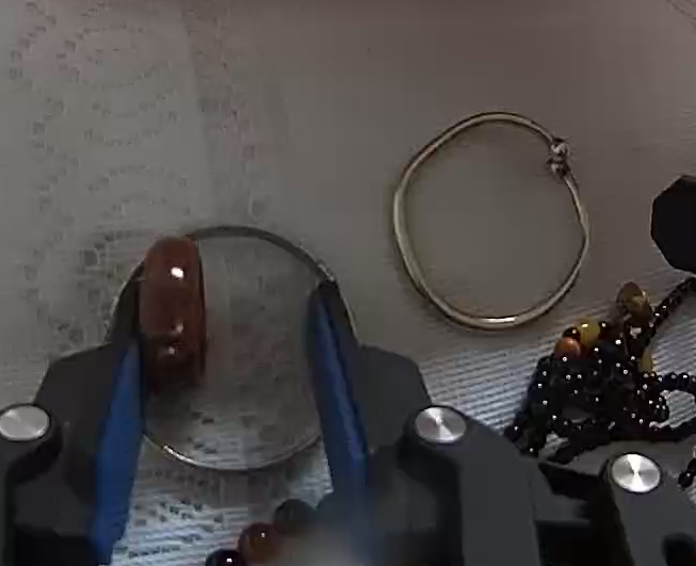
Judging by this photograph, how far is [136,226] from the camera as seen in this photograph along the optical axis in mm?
126

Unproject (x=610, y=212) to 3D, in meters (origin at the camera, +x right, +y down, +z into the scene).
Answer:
(0.064, -0.014, 0.151)

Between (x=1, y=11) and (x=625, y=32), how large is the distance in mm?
167

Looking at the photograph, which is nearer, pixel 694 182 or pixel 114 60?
pixel 694 182

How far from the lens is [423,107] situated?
0.146m

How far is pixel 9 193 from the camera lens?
12.0 centimetres

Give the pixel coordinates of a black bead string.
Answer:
(615, 385)

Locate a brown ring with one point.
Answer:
(173, 316)

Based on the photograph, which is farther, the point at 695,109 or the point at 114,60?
the point at 695,109

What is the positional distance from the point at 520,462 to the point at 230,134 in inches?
3.55

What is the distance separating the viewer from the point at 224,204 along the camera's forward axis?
0.131m

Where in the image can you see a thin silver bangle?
(231,463)

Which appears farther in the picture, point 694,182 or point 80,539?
point 694,182

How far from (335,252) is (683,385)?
8.4 centimetres

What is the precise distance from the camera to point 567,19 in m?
0.162

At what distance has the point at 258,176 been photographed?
13.3 centimetres

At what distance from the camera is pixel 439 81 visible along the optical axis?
5.84 inches

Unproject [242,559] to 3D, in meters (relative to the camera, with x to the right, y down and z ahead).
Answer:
(-0.017, 0.052, 0.114)

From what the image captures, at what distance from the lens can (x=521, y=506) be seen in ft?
0.235

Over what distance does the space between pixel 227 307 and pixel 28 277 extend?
0.131ft
